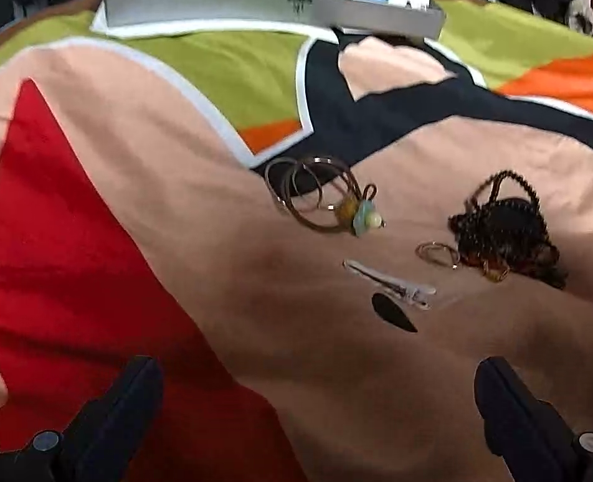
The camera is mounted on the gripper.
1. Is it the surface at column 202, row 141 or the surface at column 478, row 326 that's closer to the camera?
Closer: the surface at column 478, row 326
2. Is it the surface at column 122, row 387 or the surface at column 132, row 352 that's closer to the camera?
Closer: the surface at column 122, row 387
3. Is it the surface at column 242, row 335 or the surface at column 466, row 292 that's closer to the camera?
Closer: the surface at column 242, row 335
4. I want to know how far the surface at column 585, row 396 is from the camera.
Somewhere near 14.0 cm.
